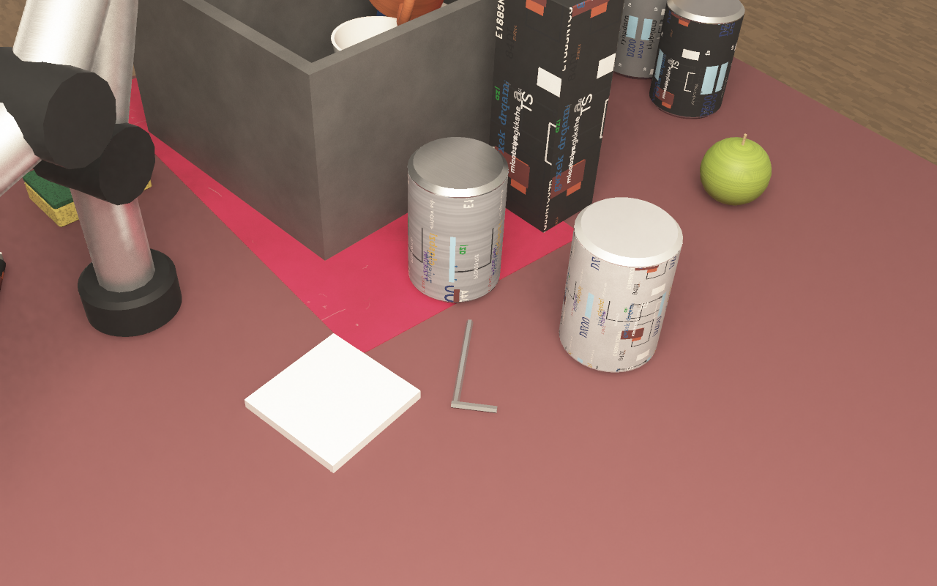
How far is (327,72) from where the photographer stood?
66.6cm

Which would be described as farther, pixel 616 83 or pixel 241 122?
pixel 616 83

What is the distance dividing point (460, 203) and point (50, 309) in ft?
1.065

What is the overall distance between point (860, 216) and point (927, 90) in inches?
85.74

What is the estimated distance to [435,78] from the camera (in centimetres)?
75.8

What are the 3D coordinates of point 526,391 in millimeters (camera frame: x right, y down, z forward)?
(42, 70, 675)

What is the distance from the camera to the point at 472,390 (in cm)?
67.4

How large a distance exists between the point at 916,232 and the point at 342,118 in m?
0.509

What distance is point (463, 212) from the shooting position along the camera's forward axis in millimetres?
674

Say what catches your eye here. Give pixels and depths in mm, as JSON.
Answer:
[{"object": "tile", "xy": [332, 401], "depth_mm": 651}]

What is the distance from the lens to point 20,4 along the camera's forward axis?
2894 millimetres

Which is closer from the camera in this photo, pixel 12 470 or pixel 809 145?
pixel 12 470

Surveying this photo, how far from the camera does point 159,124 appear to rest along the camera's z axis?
2.863ft

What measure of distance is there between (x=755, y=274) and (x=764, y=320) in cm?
5.5

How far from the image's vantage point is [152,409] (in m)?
0.650

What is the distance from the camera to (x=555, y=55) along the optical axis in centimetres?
69.9

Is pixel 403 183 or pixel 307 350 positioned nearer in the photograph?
pixel 307 350

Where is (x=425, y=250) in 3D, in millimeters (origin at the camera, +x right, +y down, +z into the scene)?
(-32, -32, 707)
